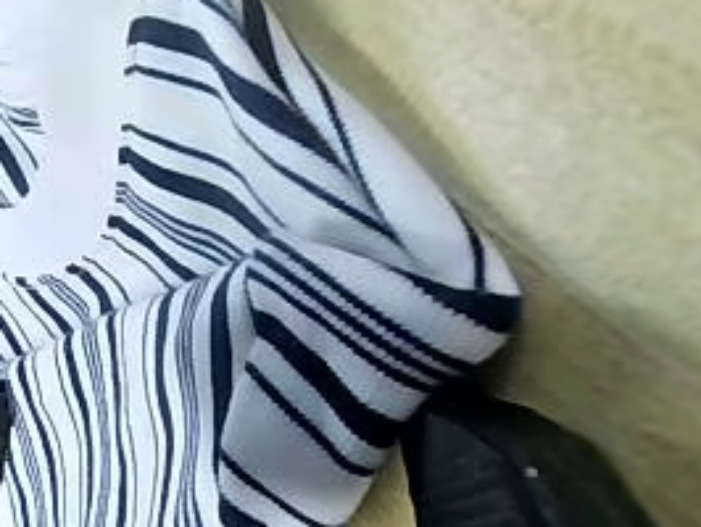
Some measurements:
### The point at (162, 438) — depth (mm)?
about 118 millimetres

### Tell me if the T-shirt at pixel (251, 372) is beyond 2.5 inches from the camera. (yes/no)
yes

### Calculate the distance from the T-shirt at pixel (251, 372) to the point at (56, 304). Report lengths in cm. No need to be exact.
about 8 centimetres

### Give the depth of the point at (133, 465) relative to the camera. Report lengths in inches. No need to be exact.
about 5 inches

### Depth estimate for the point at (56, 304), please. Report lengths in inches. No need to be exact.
about 6 inches

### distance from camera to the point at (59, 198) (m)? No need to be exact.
about 0.15 metres

